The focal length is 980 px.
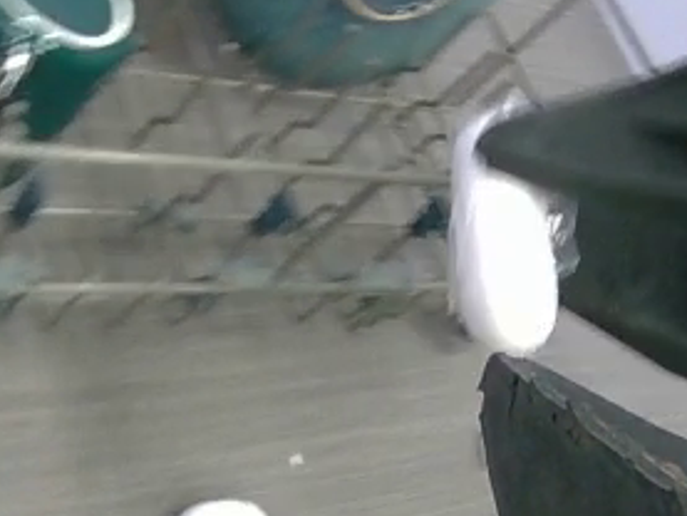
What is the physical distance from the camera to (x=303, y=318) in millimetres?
513

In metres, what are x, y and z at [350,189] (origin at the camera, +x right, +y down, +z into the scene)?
(0.003, -0.041, 0.587)

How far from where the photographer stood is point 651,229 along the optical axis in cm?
24.0

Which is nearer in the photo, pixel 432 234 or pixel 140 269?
pixel 140 269

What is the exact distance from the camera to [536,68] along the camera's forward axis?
0.807 m

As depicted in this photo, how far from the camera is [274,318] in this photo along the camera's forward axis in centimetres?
50.1

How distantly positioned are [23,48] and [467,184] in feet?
0.554

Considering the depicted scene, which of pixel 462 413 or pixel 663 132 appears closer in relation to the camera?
pixel 663 132

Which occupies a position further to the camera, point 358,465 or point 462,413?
point 462,413

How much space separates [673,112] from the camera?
0.251 m

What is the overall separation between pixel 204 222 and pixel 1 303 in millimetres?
126

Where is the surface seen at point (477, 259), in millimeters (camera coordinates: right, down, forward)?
(32, 0, 245)

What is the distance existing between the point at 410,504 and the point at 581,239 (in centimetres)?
25.0

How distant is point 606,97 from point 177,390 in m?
0.257

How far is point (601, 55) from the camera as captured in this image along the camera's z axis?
0.889 m

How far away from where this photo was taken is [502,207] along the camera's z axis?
0.250 metres

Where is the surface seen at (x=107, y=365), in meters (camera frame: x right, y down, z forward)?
(-0.105, 0.048, 0.426)

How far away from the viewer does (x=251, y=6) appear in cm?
49.2

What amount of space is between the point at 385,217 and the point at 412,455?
0.492 feet

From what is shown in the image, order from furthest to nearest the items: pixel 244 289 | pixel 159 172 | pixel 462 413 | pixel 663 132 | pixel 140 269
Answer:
pixel 462 413, pixel 159 172, pixel 140 269, pixel 244 289, pixel 663 132

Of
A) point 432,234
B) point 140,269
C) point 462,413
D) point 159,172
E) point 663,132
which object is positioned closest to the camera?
point 663,132

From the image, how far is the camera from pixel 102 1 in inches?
14.49

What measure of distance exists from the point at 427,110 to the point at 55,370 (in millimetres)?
355
